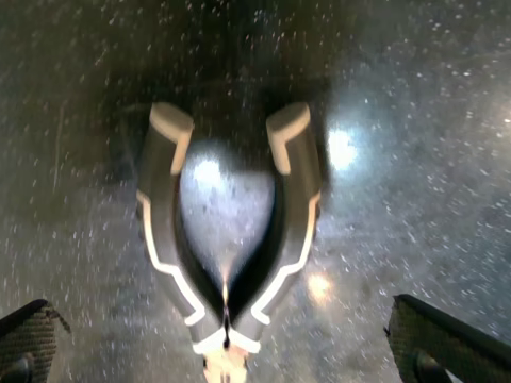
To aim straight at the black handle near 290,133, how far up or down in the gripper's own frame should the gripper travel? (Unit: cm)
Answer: Jog 4.3 centimetres up.
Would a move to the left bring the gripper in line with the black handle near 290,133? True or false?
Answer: False.
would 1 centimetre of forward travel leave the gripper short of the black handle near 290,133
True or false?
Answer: True.
